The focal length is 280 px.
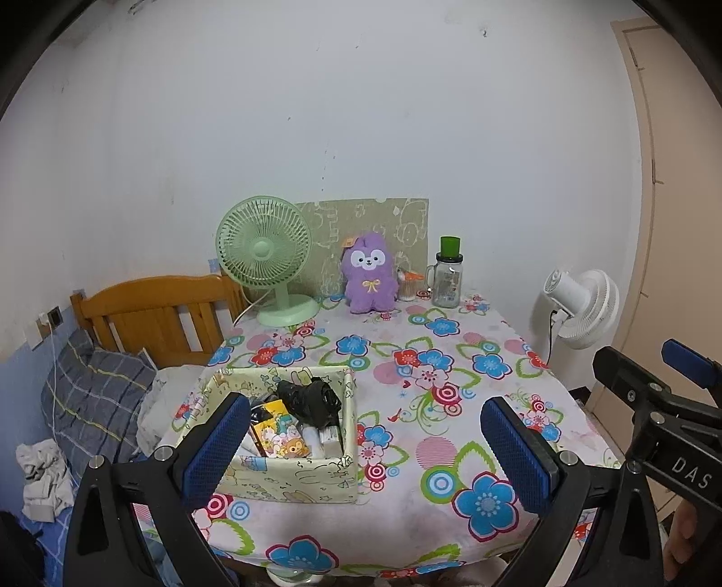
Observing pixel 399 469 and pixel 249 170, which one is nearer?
pixel 399 469

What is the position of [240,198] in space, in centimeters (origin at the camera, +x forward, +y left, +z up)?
(70.2, 35.8, 34.1)

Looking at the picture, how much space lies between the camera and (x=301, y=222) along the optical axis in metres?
0.566

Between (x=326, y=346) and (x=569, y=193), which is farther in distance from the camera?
(x=569, y=193)

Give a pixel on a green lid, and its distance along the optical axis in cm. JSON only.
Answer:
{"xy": [451, 247], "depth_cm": 66.7}

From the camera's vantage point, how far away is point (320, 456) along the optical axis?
29.4 cm

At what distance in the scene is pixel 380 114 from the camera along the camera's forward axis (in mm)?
623

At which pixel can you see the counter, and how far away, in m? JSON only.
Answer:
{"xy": [406, 510], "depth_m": 0.260}

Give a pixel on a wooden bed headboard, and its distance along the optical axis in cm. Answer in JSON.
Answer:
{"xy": [154, 312], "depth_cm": 79.9}

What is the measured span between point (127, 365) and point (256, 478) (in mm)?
897

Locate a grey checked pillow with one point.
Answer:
(95, 393)

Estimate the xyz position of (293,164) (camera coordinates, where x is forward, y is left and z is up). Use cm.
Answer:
(67.5, 19.6, 42.2)

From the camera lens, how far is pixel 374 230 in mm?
777

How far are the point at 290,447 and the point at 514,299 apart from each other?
90.1cm

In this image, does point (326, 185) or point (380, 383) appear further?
point (326, 185)

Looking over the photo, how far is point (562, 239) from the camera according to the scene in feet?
2.619

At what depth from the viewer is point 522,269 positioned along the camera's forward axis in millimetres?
847

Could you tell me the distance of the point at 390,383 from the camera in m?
0.473

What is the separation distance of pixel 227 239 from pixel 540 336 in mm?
1141

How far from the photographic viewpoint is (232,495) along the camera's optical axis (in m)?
0.266

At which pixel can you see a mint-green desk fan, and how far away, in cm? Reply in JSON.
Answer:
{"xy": [266, 253], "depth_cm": 55.5}

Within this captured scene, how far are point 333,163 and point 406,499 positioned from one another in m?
0.770
